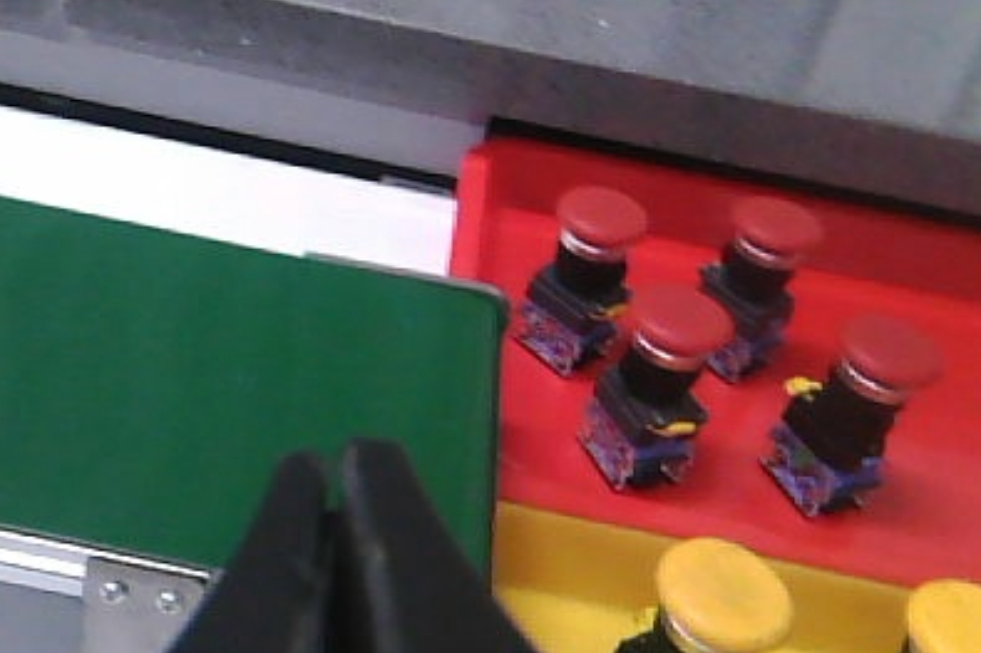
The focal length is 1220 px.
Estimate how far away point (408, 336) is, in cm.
42.5
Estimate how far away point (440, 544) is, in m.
0.093
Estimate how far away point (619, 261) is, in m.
0.495
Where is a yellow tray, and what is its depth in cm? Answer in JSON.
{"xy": [572, 579], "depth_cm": 42.3}
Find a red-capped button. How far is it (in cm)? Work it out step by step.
Location: (599, 214)
Opposite edges: (560, 208), (644, 229)
Size in the image = sqrt((644 - 560)^2 + (229 - 208)^2) = 87 px
Actual size ≈ 3.4 cm
Depth = focal length * actual size / size in the image = 1220 * 3.4 / 87 = 47.7 cm
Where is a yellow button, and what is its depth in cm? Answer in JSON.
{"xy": [974, 646], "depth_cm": 34.0}
